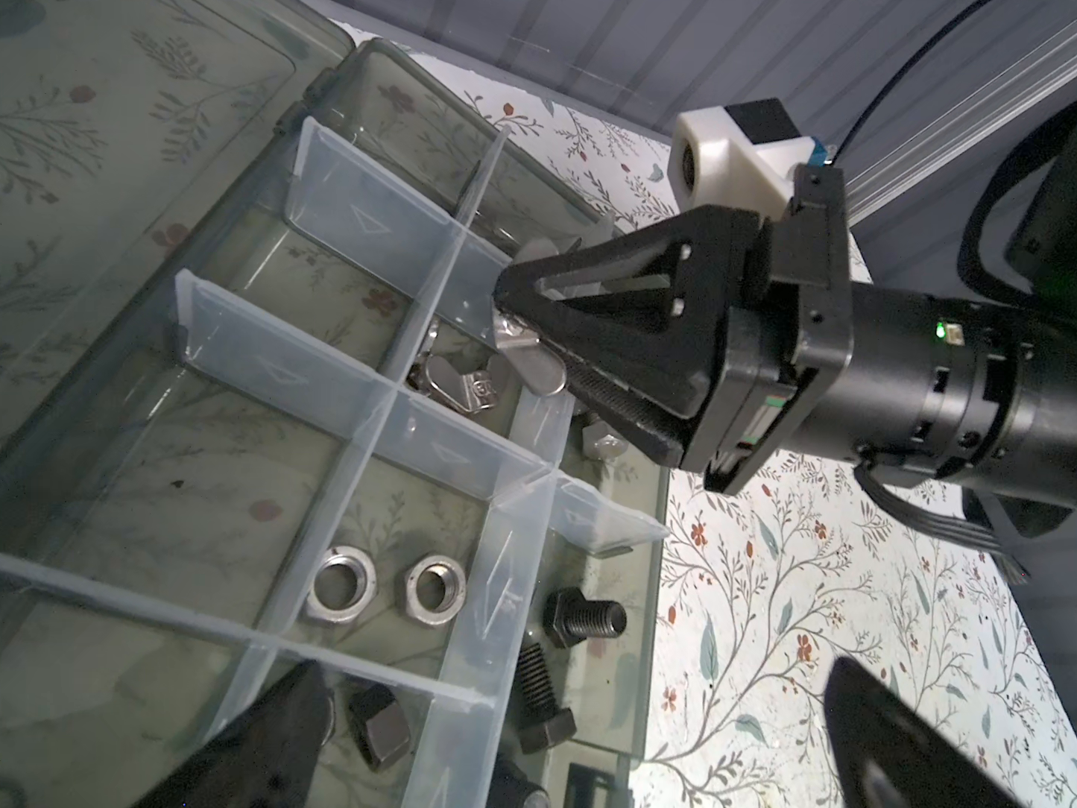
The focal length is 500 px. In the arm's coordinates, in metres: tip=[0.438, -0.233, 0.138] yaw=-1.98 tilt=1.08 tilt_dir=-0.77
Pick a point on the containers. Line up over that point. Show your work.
Containers: pixel (184, 496)
Going straight down, the gripper lands at: (445, 696)
Error right in the image: about -0.076 m
Error up in the image: about 0.055 m
Image right, in the arm's axes = (cos(yaw), sin(yaw)) = (cos(-1.98), sin(-1.98)) = (-0.398, -0.917)
Image up, in the arm's axes = (-sin(yaw), cos(yaw)) = (0.917, -0.398)
Move = error right * image right + error up * image up = -0.076 * (-0.398, -0.917) + 0.055 * (0.917, -0.398) = (0.081, 0.048) m
New position = tip + move = (0.438, -0.233) + (0.081, 0.048) = (0.519, -0.185) m
Distance to move = sqrt(0.081^2 + 0.048^2) = 0.094 m
Lined up before moving (within 0.02 m)? 0.094 >= 0.02, so no
